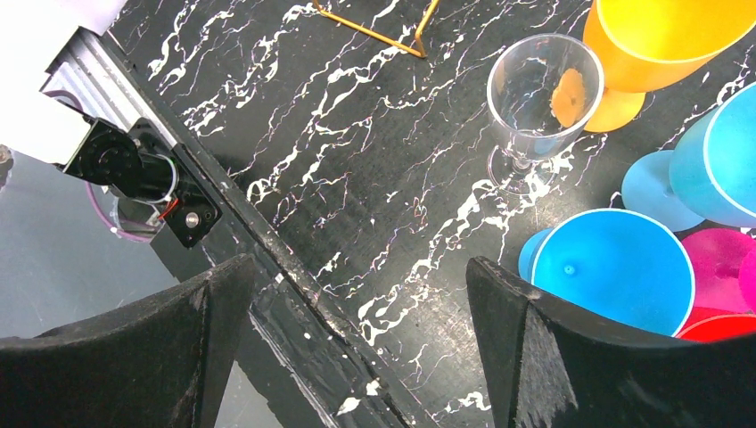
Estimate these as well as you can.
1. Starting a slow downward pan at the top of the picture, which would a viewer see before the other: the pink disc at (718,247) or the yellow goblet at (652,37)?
the yellow goblet
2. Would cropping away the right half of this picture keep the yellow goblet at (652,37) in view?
no
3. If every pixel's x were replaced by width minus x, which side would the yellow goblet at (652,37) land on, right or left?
left
